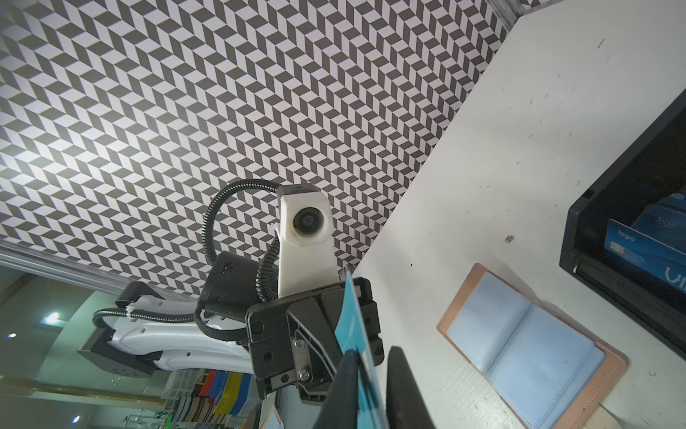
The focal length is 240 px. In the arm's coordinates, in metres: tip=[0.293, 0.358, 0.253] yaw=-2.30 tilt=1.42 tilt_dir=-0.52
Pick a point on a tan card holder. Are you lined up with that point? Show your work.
Tan card holder: at (613, 367)
Where the gripper would land if lowered vertically: below the picture
Offset right in the picture ~ 0.033 m
Offset up in the picture ~ 0.038 m
Picture right, in the arm's axes = (cos(yaw), sin(yaw)) = (cos(-2.30), sin(-2.30)) = (-0.666, -0.746)
Picture up, in the arm's axes = (-sin(yaw), cos(yaw)) = (0.746, -0.666)
Move = offset right * picture right + offset up * picture up = 0.033 * (-0.666, -0.746) + 0.038 * (0.746, -0.666) = (0.006, -0.050) m
New position = tip + move = (0.293, 0.358) + (0.006, -0.050) = (0.299, 0.308) m
Distance to move = sqrt(0.006**2 + (-0.050)**2) = 0.050 m
Lined up (within 0.02 m)? 0.050 >= 0.02, so no
